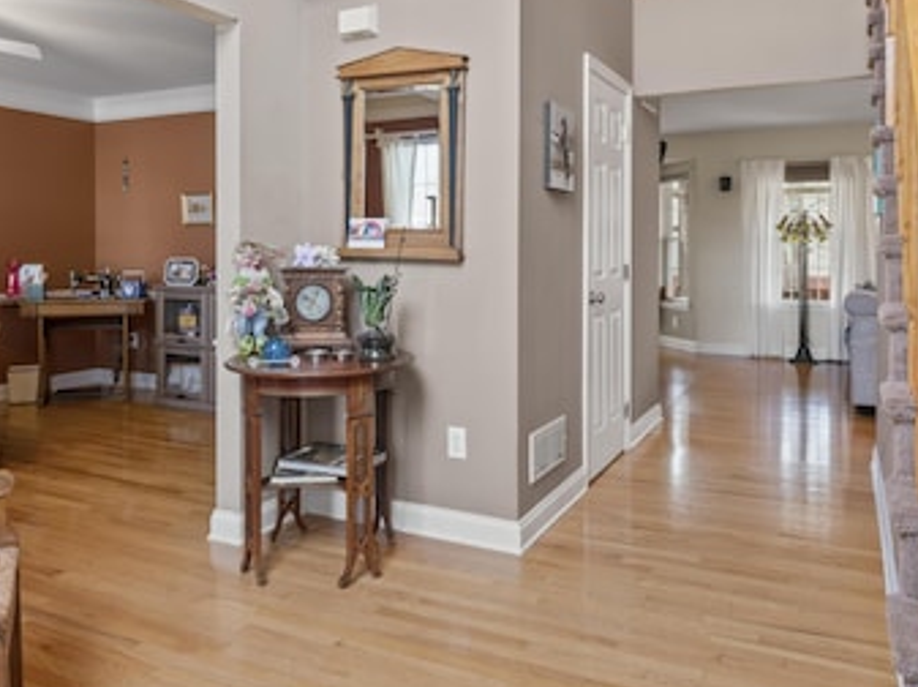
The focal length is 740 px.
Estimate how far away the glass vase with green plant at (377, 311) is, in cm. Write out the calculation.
Edges: (382, 274), (382, 359)
Real size ≈ 32.8 cm
Apparent size = 359 − 274 = 85 px
Depth = focal length × real size / apparent size = 740 × 32.8 / 85 = 285.6 cm
